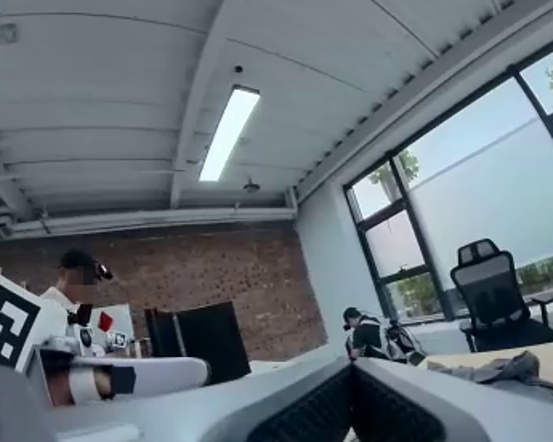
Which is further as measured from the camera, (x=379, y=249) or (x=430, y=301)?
(x=379, y=249)

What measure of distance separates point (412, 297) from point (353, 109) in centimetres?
229.4

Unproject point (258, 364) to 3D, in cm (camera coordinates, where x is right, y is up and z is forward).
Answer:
(-17.7, -102.5, 163.6)

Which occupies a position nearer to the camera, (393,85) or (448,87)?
(448,87)

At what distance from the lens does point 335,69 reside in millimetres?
1867

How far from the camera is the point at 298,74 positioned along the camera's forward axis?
1.89 metres

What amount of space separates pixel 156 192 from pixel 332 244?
242.7 cm

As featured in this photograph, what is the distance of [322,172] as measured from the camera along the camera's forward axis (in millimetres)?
3245

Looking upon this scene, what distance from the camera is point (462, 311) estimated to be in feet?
6.24

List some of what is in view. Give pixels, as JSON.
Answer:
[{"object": "garment", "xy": [510, 367]}]

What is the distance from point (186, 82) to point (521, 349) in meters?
2.45

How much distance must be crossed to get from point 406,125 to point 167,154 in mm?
2505

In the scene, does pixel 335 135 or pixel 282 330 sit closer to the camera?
pixel 335 135

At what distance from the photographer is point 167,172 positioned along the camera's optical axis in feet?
8.14

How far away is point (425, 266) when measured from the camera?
2.28 metres

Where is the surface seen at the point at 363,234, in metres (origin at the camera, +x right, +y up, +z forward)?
(1.149, -0.177, 3.099)

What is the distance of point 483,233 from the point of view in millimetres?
1721

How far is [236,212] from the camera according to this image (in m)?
3.35
